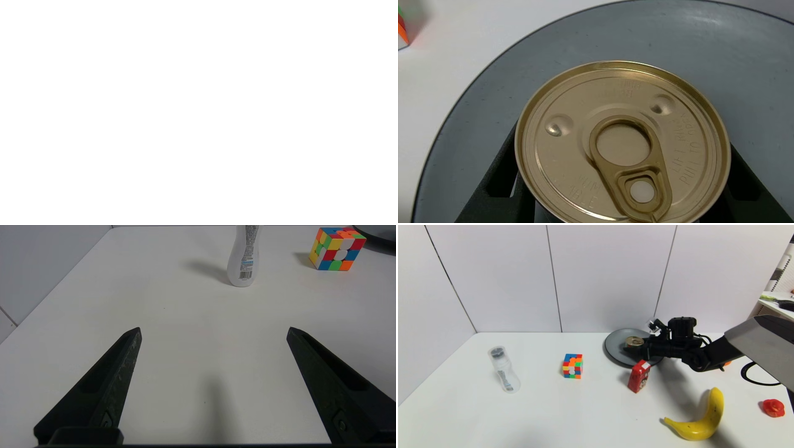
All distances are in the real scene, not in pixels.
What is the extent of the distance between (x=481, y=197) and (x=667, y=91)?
7.6 centimetres

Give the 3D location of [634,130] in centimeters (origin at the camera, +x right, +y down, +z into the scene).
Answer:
(1.3, 0.7, 9.7)

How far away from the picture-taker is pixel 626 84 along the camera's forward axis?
109mm

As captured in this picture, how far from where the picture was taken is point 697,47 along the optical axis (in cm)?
20.1

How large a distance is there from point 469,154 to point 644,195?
109mm

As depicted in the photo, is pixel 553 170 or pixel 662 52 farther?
pixel 662 52

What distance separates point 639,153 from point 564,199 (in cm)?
2.9

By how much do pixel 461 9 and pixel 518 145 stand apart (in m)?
0.200

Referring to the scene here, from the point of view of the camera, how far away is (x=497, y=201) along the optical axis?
0.082 meters

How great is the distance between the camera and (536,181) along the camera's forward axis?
0.283 ft

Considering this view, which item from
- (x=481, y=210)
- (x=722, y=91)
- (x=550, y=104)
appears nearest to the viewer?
(x=481, y=210)

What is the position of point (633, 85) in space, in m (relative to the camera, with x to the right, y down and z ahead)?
(0.014, -0.010, 0.109)

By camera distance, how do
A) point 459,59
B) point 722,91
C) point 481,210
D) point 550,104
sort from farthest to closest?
point 459,59
point 722,91
point 550,104
point 481,210

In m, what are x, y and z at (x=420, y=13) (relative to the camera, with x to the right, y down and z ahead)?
(-0.151, -0.083, 0.236)

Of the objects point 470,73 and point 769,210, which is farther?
point 470,73

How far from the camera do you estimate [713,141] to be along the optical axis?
0.096 meters

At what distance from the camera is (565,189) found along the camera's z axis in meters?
0.085

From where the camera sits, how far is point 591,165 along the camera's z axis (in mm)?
90

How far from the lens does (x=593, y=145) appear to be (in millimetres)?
92

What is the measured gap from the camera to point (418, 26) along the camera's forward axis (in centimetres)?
22.7

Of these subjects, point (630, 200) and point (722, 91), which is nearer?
point (630, 200)

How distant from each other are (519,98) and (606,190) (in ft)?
0.358
